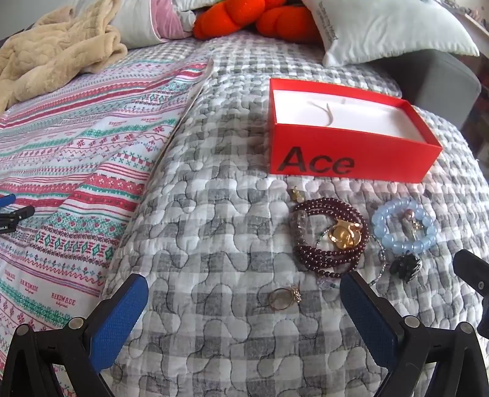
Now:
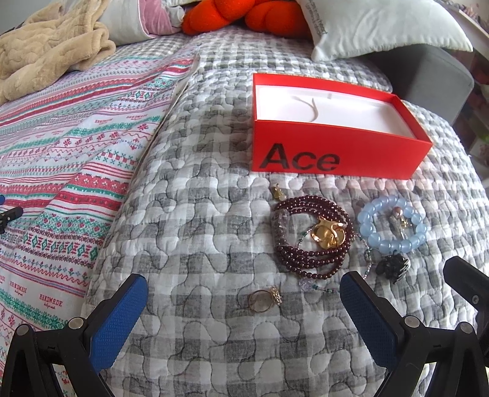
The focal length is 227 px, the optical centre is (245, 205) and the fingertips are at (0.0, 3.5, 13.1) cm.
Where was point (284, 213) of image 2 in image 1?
[303, 214]
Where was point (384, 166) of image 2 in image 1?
[396, 169]
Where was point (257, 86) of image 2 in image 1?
[274, 91]
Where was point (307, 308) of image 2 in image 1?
[324, 306]
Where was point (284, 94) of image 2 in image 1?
[301, 99]
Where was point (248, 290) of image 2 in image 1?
[269, 288]
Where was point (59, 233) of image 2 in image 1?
[73, 233]
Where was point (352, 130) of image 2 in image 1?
[365, 134]
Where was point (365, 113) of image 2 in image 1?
[377, 118]
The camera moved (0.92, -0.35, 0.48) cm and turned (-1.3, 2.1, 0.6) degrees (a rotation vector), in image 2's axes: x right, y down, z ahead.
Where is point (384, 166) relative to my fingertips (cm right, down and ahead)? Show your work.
Match in image 1: (396, 169)
Lens distortion: too large to triangulate
Depth ≈ 19.3 cm
Right of the camera ≈ 13.9 cm
Down from the camera ≈ -3.9 cm
Offset = (right, down, depth) - fingertips = (13.9, -3.9, 19.3) - (0.0, 3.5, 13.1) = (13.9, -7.4, 6.2) cm
Between the fingers? no
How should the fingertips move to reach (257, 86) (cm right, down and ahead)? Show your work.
Match in image 1: (274, 91)
Lens distortion: too large to triangulate
Depth ≈ 21.9 cm
Right of the camera ≈ 1.3 cm
Down from the camera ≈ -12.7 cm
Offset = (right, down, depth) - fingertips = (1.3, -12.7, 21.9) - (0.0, 3.5, 13.1) = (1.3, -16.2, 8.8) cm
Between the fingers? no
